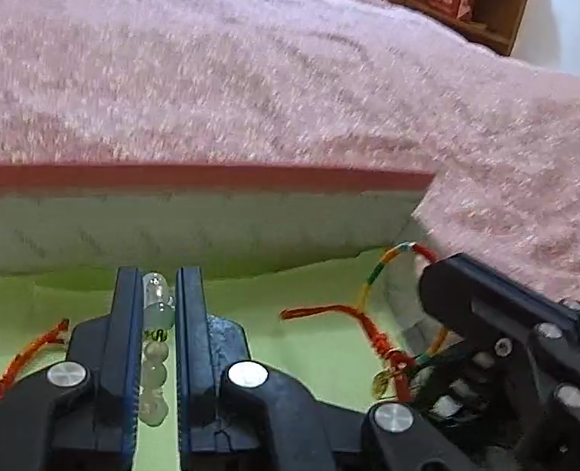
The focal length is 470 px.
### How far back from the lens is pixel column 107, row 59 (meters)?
Approximately 0.391 meters

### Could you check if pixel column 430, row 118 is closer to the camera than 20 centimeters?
No

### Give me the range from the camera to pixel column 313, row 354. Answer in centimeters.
Approximately 23.8 centimeters

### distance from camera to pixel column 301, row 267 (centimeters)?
Approximately 25.1 centimeters

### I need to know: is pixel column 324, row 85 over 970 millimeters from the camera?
No

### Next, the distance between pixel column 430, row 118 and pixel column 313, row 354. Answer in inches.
Approximately 12.8 inches

